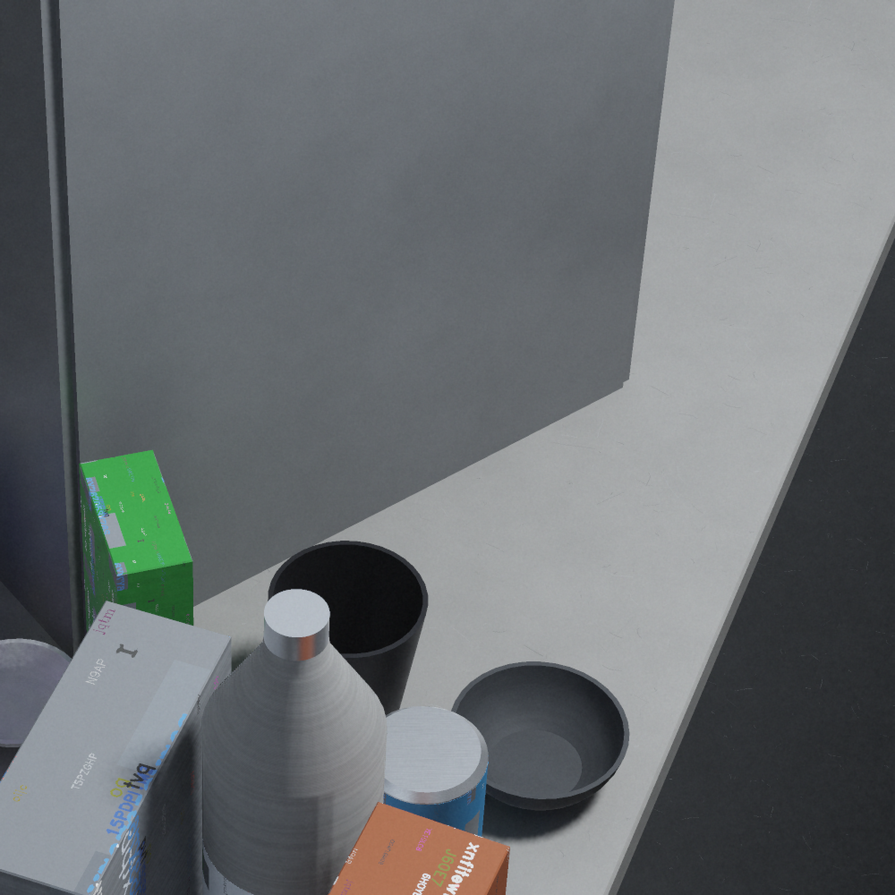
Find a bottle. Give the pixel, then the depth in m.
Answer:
[288, 760], 1.460 m

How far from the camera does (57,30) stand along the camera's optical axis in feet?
4.985

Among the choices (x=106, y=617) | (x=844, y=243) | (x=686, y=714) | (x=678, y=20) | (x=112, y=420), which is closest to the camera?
(x=106, y=617)

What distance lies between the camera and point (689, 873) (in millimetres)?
2624

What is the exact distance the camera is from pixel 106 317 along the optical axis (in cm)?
166.2

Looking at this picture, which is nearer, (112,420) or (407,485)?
(112,420)

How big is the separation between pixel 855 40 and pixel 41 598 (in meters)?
0.805

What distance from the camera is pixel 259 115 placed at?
5.394 ft

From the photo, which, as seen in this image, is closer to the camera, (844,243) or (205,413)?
(205,413)

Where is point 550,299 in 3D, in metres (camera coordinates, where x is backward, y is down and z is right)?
(-1.910, -0.090, 0.062)

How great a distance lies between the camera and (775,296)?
209.0cm

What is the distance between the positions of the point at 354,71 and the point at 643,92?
239 millimetres

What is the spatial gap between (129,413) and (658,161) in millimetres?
592

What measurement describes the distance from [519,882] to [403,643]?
14.6 cm

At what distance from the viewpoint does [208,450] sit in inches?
70.26

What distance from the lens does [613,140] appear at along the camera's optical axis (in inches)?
73.03

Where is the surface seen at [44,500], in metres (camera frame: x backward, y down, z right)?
(-1.762, 0.030, -0.225)

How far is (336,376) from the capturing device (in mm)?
1819
